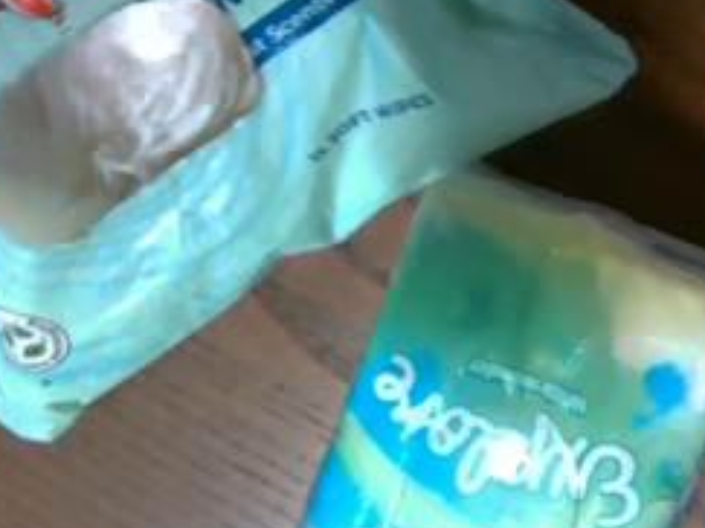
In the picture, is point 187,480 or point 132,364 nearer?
point 132,364

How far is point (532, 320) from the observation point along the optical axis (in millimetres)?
127

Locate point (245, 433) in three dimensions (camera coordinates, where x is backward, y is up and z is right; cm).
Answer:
(-18.0, -3.1, -1.9)

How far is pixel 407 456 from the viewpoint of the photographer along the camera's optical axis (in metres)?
0.135

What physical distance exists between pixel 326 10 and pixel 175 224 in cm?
3.9

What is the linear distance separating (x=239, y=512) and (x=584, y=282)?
90mm

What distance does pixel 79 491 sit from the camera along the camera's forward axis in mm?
195

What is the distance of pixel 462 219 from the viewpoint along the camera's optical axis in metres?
0.131

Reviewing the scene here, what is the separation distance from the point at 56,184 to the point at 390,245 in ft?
0.170

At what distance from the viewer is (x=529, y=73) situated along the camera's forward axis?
0.134m

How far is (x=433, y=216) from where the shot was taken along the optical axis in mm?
132

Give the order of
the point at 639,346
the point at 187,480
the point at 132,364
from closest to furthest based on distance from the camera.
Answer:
1. the point at 639,346
2. the point at 132,364
3. the point at 187,480

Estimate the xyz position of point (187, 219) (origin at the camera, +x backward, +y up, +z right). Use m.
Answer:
(-0.140, 0.006, -0.022)

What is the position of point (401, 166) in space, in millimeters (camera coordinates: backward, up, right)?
(-138, 14, 8)

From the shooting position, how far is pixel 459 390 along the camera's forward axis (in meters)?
0.132

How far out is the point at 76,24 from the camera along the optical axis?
13.3 cm

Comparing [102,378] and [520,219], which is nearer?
[520,219]

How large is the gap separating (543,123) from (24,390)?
9.4cm

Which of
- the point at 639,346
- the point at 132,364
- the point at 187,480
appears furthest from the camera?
the point at 187,480

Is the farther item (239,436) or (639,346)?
(239,436)

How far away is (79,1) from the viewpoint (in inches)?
5.22

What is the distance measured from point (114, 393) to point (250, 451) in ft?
0.093

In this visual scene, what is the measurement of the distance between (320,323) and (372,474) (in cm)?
3.9
